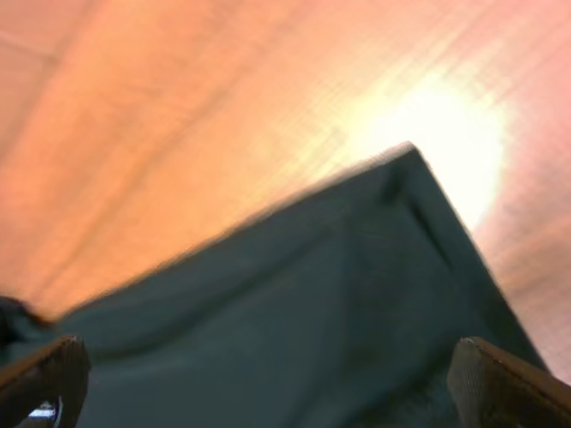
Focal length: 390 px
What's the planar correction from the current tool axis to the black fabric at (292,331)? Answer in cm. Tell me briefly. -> It's 1.5 centimeters right and 11.5 centimeters down.
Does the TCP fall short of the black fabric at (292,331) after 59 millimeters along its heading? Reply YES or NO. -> YES
